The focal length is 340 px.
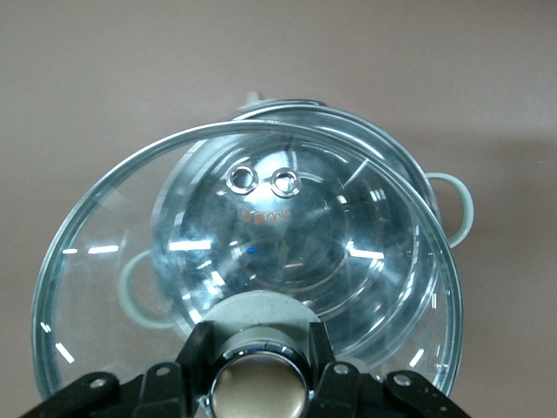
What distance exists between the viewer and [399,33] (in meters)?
0.383

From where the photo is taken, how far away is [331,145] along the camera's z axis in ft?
0.685

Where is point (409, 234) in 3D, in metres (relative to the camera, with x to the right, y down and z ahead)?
(0.084, 0.014, 0.220)

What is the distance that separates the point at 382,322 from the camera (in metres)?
0.229

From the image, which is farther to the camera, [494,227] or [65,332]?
[494,227]

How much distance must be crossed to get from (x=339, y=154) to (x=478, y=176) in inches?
11.03

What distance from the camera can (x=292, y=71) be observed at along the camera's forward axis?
38.3cm

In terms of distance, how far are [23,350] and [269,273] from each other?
36.9cm

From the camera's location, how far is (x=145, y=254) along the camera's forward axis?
226mm

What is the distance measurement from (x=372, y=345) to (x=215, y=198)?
0.144m

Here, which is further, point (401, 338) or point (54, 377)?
point (401, 338)

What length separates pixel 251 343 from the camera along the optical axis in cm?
14.1

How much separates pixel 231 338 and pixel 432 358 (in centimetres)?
14.3

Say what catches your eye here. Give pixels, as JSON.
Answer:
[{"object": "glass lid", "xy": [88, 262]}]

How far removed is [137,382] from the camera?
0.114 metres

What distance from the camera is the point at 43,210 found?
39.0cm

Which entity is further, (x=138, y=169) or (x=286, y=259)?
(x=286, y=259)

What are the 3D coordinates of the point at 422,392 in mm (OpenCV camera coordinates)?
(43, 54, 101)
